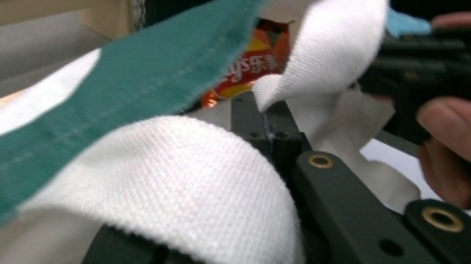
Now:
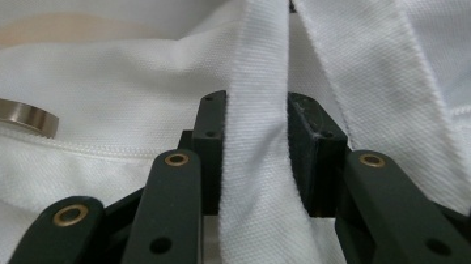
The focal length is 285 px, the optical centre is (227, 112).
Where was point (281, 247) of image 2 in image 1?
out of view
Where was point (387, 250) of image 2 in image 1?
on the gripper
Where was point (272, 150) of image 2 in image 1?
out of view
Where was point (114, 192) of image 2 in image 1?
out of view
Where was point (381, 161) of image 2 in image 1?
on the gripper
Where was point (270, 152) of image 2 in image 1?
out of view
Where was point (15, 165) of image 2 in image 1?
out of view
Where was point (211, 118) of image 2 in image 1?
on the gripper
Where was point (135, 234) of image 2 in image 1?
on the gripper
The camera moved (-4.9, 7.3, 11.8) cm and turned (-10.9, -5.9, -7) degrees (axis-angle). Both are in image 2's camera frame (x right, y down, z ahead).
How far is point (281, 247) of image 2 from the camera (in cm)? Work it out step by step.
In image 1: out of view, so can't triangulate
Depth ≈ 7.8 cm
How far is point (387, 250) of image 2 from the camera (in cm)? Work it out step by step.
In image 1: it moves with the camera, so can't triangulate
Depth ≈ 5.2 cm
